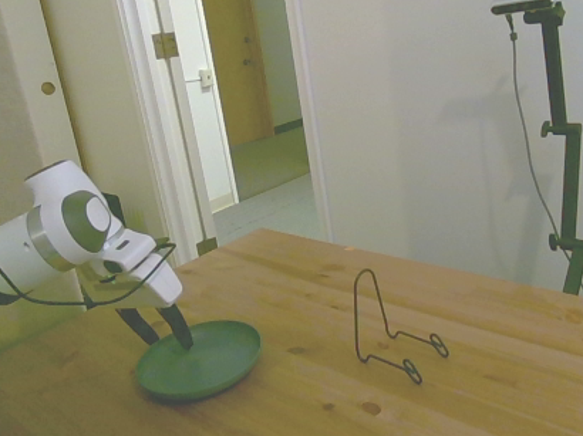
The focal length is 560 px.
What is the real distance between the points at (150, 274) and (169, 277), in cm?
3.1
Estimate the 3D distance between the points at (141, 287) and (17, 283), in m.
0.17
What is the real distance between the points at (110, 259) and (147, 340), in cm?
20.7
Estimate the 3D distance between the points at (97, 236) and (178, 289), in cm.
15.5
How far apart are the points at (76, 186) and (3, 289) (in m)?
0.16
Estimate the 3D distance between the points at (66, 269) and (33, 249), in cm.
5.1
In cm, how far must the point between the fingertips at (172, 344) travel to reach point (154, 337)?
4.3
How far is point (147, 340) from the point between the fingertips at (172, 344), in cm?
4.7
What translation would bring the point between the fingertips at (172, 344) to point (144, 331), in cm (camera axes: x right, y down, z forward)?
-5.0, -1.9, 0.7
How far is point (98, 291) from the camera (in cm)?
90.6
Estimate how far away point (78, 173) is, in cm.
80.8
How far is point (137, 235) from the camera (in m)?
0.84
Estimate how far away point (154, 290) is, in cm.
81.2
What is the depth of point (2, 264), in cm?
70.3
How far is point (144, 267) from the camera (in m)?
0.81
